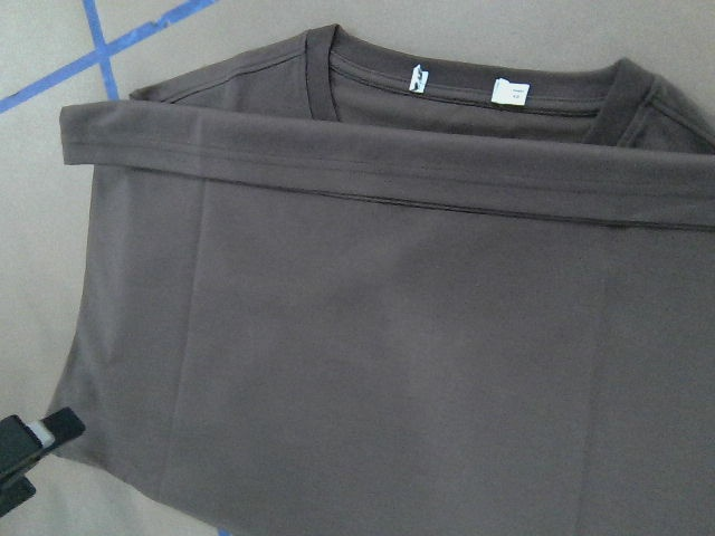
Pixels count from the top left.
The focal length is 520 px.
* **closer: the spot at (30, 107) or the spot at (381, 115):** spot at (381, 115)
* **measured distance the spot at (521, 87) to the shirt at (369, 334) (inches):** 6.8
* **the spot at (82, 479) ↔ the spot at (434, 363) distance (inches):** 12.1
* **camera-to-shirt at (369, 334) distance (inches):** 13.0
